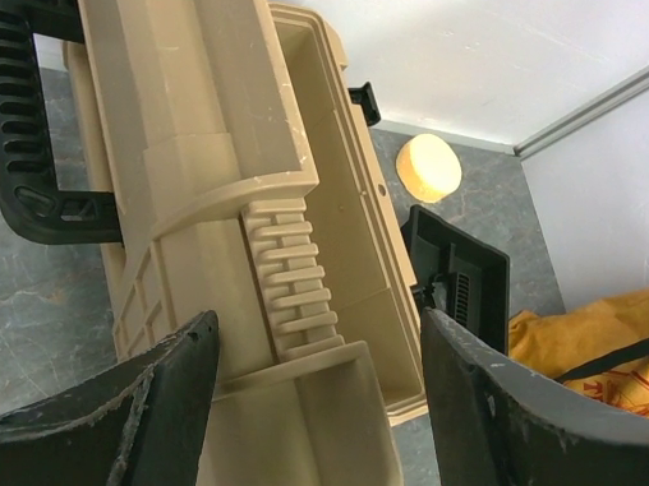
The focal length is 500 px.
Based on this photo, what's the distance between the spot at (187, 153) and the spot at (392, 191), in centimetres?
The distance is about 64.1 centimetres.
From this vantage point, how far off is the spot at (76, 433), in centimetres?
I'd say 6.5 centimetres.
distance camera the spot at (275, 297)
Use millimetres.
151 millimetres or so.
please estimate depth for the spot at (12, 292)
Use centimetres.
It's roughly 46.8 centimetres from the lens.
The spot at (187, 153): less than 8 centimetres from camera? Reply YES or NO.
NO
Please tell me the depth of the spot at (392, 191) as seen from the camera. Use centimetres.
Roughly 78.8 centimetres.
